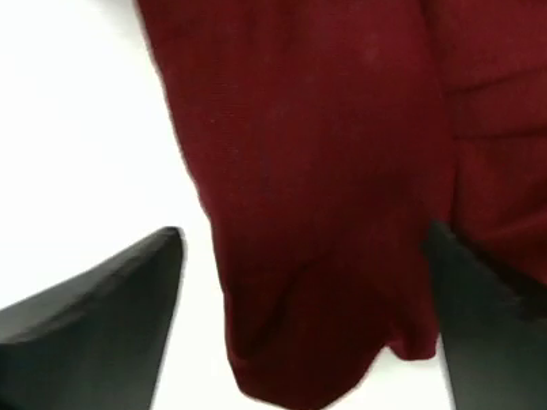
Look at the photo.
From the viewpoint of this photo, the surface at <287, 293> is 6.7 inches away.
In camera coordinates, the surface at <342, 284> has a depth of 6.5 inches.
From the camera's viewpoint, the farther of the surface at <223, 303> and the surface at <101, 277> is the surface at <223, 303>.
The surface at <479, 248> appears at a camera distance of 4.7 inches.
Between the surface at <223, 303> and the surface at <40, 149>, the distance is 3.3 inches.
